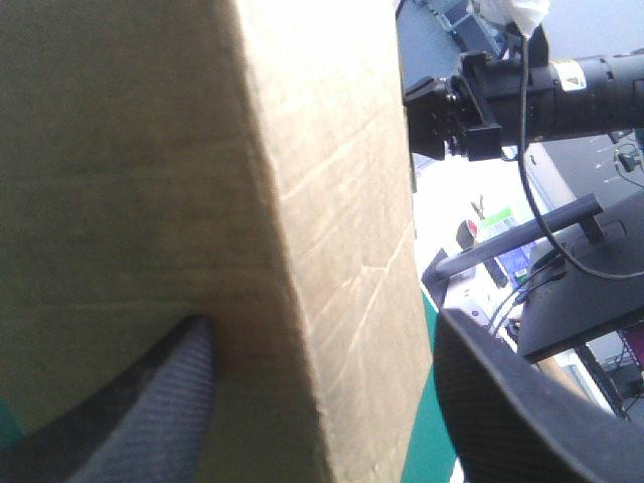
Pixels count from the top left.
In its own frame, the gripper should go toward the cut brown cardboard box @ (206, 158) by 2.5 centimetres to the left and 4.7 centimetres up.
